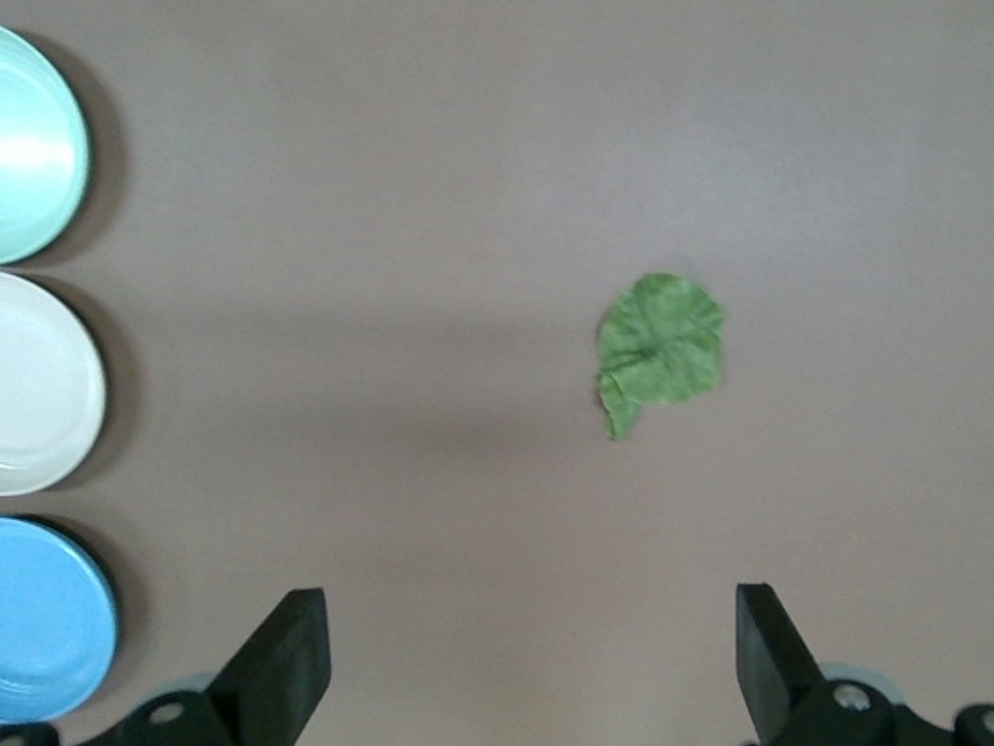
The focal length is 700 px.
Operator: For the fingertips to meet the leaf at pixel (660,353), what sideways, vertical and forward/back shift is required?
Robot: right 83 mm, up 1 mm, forward 427 mm
